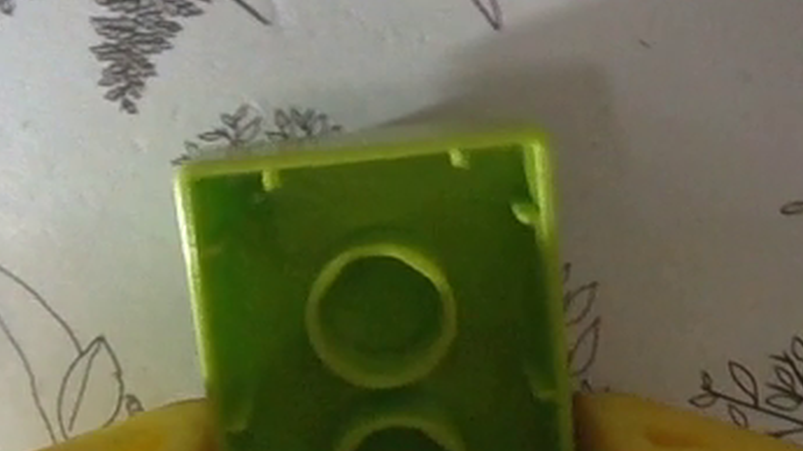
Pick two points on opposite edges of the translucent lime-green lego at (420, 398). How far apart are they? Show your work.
True size ≈ 3.2 cm
Opposite edges: (217, 414), (567, 388)
Size in the image = √((567 − 217)² + (414 − 388)²) = 351 px
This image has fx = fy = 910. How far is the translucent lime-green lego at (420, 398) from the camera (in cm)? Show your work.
Distance = focal length × true size ÷ size in the image = 910 × 3.2 ÷ 351 = 8.3 cm
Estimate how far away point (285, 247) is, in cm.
8.2
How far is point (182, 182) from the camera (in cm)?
8.0
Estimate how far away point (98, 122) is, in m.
0.09
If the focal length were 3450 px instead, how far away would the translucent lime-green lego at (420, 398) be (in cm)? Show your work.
Distance = focal length × true size ÷ size in the image = 3450 × 3.2 ÷ 351 = 31.5 cm
